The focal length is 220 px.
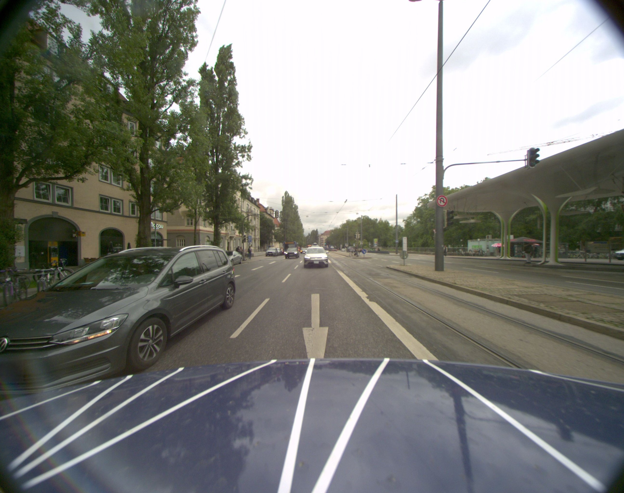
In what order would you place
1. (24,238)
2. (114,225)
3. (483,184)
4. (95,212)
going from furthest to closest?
1. (114,225)
2. (95,212)
3. (483,184)
4. (24,238)

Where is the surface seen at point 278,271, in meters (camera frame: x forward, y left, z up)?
(14.91, 2.36, -1.56)

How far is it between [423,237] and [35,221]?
8585 cm

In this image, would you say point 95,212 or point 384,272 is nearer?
point 384,272

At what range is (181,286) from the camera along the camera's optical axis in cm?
417

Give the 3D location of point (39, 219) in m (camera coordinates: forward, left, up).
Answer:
(16.31, 20.35, 2.22)

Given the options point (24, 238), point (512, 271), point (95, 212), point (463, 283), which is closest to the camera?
point (463, 283)

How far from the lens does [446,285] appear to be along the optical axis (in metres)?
8.20

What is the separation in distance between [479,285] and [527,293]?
4.32 feet

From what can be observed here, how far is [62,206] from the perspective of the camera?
17.7 meters

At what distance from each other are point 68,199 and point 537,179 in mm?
36295

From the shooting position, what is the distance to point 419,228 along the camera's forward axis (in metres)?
79.6

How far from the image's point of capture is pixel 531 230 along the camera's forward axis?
56224 mm

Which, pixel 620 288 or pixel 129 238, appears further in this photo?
pixel 129 238

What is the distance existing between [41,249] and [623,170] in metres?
41.5

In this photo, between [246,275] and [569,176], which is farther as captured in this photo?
[569,176]

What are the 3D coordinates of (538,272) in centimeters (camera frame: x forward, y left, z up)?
(1421, -1462, -153)

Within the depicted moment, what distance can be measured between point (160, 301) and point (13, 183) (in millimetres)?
12195

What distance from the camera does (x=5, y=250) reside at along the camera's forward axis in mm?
9200

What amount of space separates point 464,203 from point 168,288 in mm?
30991

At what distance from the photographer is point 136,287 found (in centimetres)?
426

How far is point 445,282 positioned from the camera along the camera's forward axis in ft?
28.2

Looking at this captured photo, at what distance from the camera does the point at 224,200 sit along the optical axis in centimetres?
2686
